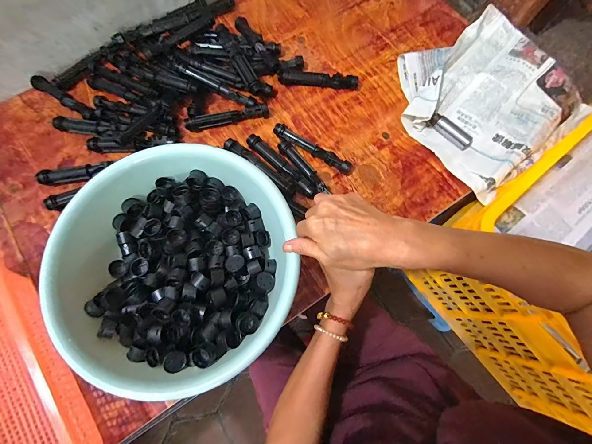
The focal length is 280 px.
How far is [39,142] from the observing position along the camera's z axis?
1.621ft

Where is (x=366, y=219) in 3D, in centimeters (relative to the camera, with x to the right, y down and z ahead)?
(6.8, -0.2, 27.2)

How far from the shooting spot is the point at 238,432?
93.8 centimetres

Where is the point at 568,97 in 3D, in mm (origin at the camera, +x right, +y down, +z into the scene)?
(489, -223, 508)

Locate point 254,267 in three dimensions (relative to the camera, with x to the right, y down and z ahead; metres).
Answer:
(-0.057, 0.063, 0.391)

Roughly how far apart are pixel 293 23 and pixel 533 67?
1.486 ft

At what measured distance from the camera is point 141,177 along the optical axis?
1.330ft

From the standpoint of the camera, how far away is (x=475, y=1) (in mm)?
1405

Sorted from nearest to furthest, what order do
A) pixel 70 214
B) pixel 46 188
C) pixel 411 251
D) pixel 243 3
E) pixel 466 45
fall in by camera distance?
pixel 411 251, pixel 70 214, pixel 46 188, pixel 466 45, pixel 243 3

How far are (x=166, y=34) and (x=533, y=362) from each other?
0.880m

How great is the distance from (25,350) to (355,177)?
49.1 centimetres

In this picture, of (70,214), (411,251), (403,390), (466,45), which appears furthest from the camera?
(466,45)

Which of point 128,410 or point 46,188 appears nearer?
point 128,410

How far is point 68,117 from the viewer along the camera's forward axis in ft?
1.587

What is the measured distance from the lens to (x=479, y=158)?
49.2cm

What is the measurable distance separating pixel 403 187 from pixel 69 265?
19.71 inches

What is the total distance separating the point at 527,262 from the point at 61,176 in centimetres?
63.2

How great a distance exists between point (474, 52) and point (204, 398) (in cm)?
120.5

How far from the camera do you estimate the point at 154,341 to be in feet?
1.105

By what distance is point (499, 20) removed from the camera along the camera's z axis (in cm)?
52.0

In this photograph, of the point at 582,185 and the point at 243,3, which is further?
the point at 243,3

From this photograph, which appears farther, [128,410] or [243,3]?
[243,3]

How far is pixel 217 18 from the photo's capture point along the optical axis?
574 mm
